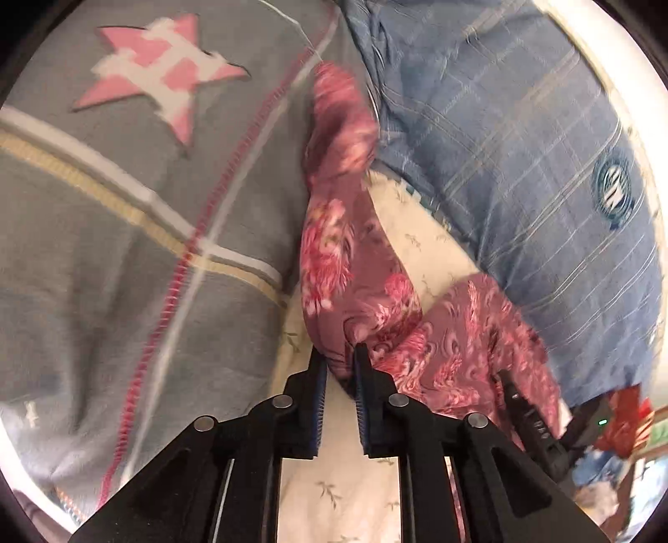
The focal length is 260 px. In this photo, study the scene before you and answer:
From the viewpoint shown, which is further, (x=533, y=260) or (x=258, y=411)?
(x=533, y=260)

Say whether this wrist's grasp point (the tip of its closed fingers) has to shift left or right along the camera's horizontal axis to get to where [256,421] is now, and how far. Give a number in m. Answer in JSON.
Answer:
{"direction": "left", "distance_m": 0.023}

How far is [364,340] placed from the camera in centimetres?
11.6

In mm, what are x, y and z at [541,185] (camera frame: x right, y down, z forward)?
(254, -122, 226)

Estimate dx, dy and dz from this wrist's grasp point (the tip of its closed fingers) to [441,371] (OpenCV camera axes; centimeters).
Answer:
(6.7, 2.1, 1.7)

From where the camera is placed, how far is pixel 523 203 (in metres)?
0.245

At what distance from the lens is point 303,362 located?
0.122 meters

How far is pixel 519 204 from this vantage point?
247mm

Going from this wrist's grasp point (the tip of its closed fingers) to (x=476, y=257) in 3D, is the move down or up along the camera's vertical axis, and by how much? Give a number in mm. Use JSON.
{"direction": "up", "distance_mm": 70}

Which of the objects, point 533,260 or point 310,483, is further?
point 533,260

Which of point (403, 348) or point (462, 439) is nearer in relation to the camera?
point (462, 439)

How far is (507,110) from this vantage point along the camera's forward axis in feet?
0.636

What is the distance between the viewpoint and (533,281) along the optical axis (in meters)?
0.292

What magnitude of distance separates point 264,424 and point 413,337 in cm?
10.0

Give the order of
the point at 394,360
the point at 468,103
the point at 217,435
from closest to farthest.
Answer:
1. the point at 217,435
2. the point at 394,360
3. the point at 468,103

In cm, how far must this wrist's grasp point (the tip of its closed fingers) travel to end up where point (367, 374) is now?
3.8

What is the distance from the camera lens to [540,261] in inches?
10.82

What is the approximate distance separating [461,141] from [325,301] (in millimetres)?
251

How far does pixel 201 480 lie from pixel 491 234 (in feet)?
1.133

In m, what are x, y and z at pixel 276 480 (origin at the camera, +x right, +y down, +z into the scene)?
(-0.015, 0.050, 0.050)

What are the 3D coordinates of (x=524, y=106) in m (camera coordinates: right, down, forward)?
(0.220, -0.207, 0.184)

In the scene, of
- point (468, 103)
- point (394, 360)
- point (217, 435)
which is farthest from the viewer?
point (468, 103)

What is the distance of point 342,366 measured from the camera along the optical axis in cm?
10.7

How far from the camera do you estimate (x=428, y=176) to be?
0.864 ft

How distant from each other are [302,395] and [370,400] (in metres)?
0.024

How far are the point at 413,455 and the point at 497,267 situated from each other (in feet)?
1.055

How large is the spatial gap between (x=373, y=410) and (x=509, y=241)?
307 mm
